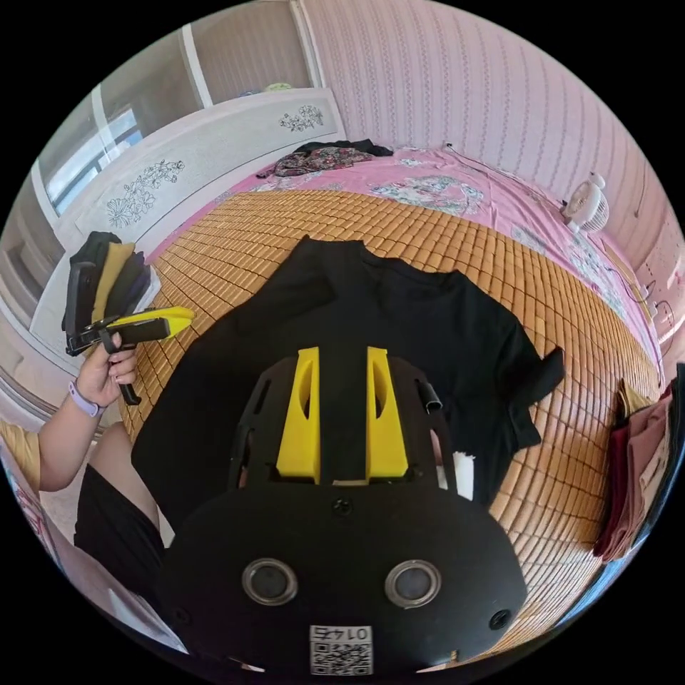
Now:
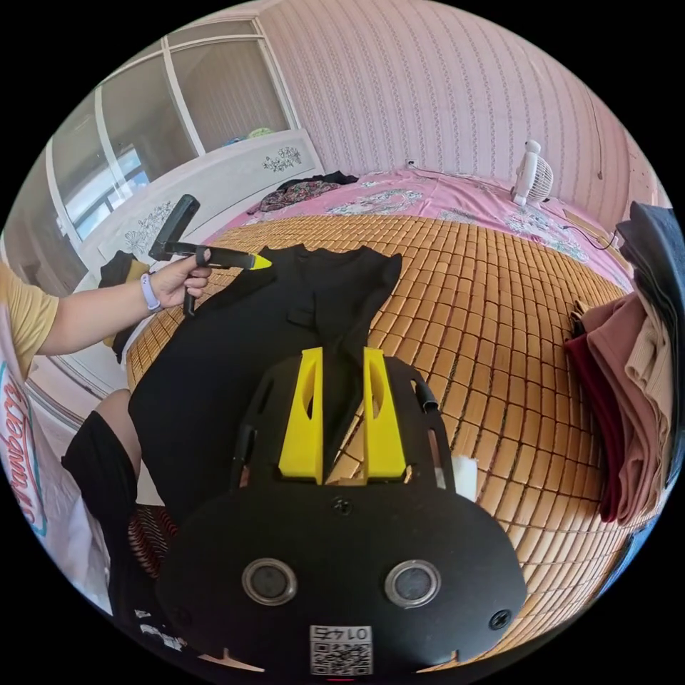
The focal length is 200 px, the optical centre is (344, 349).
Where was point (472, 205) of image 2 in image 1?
[537, 225]
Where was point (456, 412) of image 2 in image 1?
[541, 504]
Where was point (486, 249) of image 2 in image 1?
[567, 302]
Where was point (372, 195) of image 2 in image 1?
[422, 179]
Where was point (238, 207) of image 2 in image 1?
[246, 169]
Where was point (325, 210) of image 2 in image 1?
[370, 189]
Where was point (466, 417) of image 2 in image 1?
[546, 506]
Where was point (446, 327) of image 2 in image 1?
[547, 417]
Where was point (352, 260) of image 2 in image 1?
[448, 293]
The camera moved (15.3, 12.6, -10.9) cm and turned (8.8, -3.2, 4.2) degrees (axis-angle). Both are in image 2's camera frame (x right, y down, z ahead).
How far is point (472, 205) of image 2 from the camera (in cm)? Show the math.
Match in image 1: (537, 225)
Lens distortion: too large to triangulate
Depth ≈ 51.0 cm
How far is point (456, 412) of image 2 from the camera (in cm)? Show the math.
Match in image 1: (541, 504)
Lens distortion: too large to triangulate
Depth ≈ 19.1 cm
